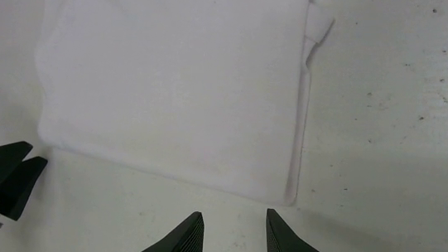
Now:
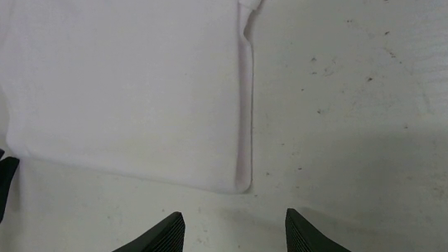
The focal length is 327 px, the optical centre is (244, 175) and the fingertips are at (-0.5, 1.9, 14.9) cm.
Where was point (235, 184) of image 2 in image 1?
[284, 197]
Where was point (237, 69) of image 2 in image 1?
[294, 93]
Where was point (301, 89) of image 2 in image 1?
[355, 119]
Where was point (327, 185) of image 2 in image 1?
[370, 206]
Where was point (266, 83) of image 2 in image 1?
[320, 108]
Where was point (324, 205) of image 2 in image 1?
[365, 224]
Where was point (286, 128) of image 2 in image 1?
[336, 151]
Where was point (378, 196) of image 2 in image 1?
[419, 221]
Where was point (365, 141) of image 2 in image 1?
[411, 171]
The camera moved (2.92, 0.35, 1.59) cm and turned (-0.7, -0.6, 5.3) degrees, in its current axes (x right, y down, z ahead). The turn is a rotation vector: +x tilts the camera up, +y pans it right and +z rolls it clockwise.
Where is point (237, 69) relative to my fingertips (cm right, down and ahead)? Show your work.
Match in image 1: (294, 93)
Lens distortion: small
Without the rotation = (294, 93) rotated by (0.7, 0.6, -5.3) degrees = (290, 84)
Parallax in x = 290 - 237 = 53 px
Pixels from centre = 290 - 244 = 46 px
Depth = (focal length * move right - pixels from centre * move ahead) / parallax = (327 * 2.92 - 46 * 1.59) / 53 = (954.84 - 73.14) / 53 = 881.7 / 53 = 16.6 cm
Right of the camera = (x - centre x) * depth / focal length = (237 - 244) * 16.6 / 327 = -0.4 cm
Down from the camera = (y - centre y) * depth / focal length = (69 - 175) * 16.6 / 327 = -5.4 cm
Offset = (right, down, depth) - fingertips = (-0.4, -5.4, 16.6) - (-0.5, 1.9, 14.9) = (0.1, -7.3, 1.7) cm
Is that point where the fingertips would close? no
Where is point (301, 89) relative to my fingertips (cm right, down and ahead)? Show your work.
Match in image 1: (355, 119)
Lens distortion: small
Without the rotation = (355, 119) rotated by (0.7, 0.6, -5.3) degrees = (353, 104)
Parallax in x = 353 - 301 = 52 px
Pixels from centre = 353 - 244 = 109 px
Depth = (focal length * move right - pixels from centre * move ahead) / parallax = (327 * 2.92 - 109 * 1.59) / 52 = (954.84 - 173.31) / 52 = 781.53 / 52 = 15.0 cm
Right of the camera = (x - centre x) * depth / focal length = (301 - 244) * 15.0 / 327 = 2.6 cm
Down from the camera = (y - centre y) * depth / focal length = (89 - 175) * 15.0 / 327 = -3.9 cm
Offset = (right, down, depth) - fingertips = (2.6, -3.9, 15.0) - (-0.5, 1.9, 14.9) = (3.1, -5.8, 0.1) cm
Is that point where the fingertips would close? no
